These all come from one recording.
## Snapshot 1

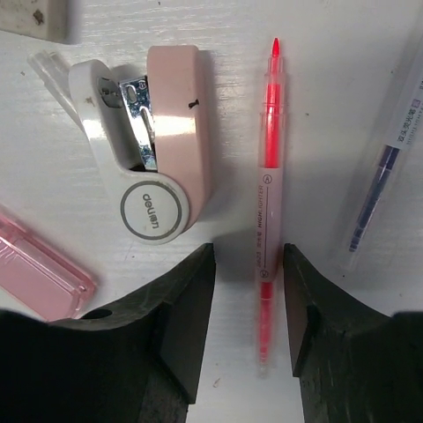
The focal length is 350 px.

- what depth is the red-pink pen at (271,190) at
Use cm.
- about 13.6 cm
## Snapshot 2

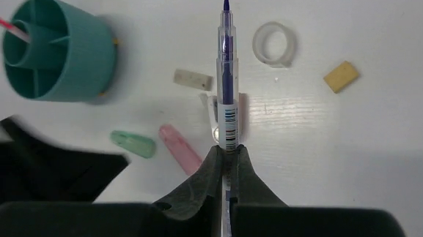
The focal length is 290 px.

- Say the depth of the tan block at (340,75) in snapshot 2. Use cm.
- about 32.1 cm
